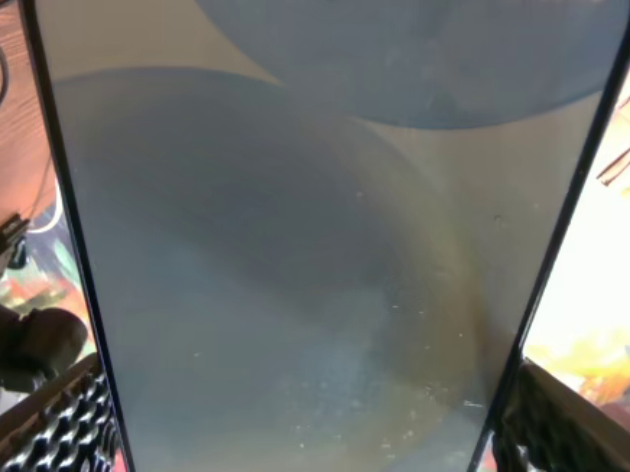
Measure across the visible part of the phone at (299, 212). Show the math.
Actual size ≈ 7.4 cm
Endpoints: (67, 212), (570, 212)
Apparent size = 570 - 67 = 503 px
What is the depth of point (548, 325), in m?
1.11
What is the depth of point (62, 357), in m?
0.47
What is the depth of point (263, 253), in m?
0.07
